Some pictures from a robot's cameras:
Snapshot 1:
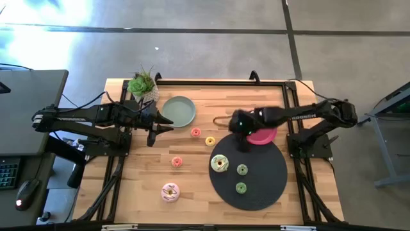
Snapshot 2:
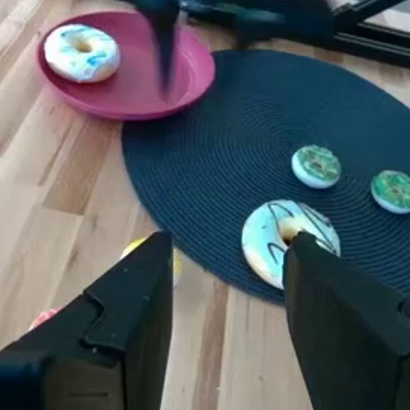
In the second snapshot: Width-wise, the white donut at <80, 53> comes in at 7.8 cm.
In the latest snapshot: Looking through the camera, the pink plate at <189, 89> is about 55.9 cm away.
